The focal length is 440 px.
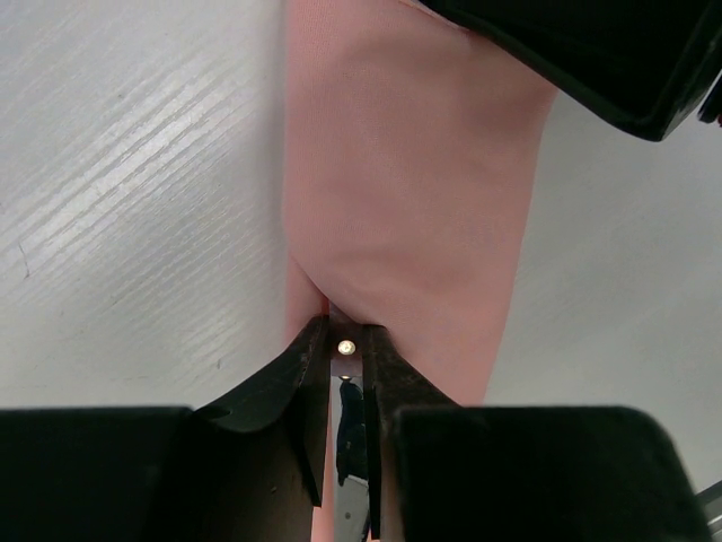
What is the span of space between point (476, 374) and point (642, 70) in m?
0.13

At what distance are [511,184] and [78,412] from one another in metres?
0.14

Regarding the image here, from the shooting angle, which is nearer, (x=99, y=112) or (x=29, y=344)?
(x=99, y=112)

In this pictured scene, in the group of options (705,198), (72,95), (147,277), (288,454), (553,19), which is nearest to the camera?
(288,454)

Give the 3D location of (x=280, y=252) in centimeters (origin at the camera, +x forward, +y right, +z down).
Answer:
(15.6, -3.0, -0.9)

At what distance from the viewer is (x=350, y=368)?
15.9 centimetres

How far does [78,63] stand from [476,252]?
13.5 cm

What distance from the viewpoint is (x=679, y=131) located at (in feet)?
0.54

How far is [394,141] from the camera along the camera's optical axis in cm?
13.7

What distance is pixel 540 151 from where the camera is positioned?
0.518 feet

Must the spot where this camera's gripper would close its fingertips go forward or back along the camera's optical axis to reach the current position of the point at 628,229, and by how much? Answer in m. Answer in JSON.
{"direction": "forward", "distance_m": 0.030}

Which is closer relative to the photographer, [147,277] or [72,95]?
[72,95]

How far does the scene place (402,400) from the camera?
0.08 m

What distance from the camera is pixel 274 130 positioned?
138mm

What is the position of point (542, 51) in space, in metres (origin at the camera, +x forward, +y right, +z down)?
(0.089, 0.036, -0.046)

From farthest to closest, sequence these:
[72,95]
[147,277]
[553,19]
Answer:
[147,277] → [72,95] → [553,19]

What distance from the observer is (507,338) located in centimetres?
19.3

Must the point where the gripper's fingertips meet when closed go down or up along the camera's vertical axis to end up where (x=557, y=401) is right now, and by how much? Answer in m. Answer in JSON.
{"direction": "down", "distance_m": 0.045}

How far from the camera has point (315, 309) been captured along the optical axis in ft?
0.52

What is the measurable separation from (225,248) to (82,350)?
0.07 m

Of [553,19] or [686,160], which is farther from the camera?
[686,160]

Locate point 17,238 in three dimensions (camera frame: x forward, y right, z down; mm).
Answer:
(138, -110, -12)

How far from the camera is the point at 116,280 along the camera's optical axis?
150 millimetres

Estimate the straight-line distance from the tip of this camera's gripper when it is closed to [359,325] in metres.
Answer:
0.008

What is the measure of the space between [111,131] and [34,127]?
0.80 inches

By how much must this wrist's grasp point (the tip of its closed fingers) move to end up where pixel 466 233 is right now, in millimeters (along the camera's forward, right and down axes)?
(5, 42, -32)
